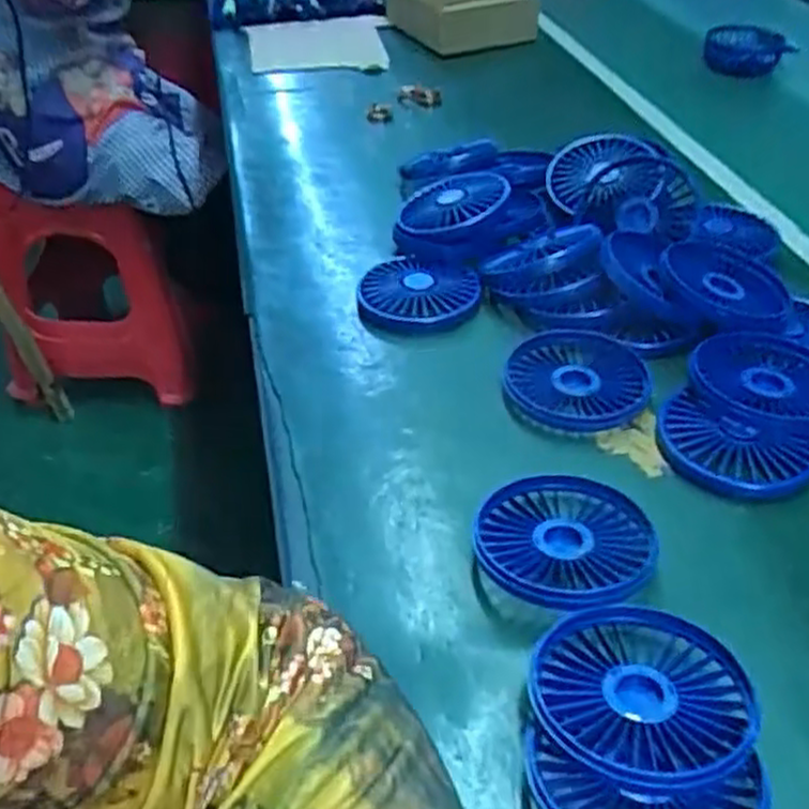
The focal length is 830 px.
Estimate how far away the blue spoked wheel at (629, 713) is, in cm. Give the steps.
Endpoints: (528, 700), (756, 700)
Real size ≈ 9.4 cm
Size in the image = 756 − 528 = 228 px
Depth = focal length × real size ÷ size in the image = 830 × 9.4 ÷ 228 = 34.2 cm
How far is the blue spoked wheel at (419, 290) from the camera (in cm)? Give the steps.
Endpoints: (357, 286), (476, 311)
Real size ≈ 8.9 cm
Size in the image = √((476 − 357)² + (311 − 286)²) = 122 px
Depth = focal length × real size ÷ size in the image = 830 × 8.9 ÷ 122 = 60.5 cm
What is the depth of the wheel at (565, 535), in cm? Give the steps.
Endpoints: (472, 542), (657, 542)
Real size ≈ 9.3 cm
Size in the image = 657 − 472 = 185 px
Depth = focal length × real size ÷ size in the image = 830 × 9.3 ÷ 185 = 41.7 cm
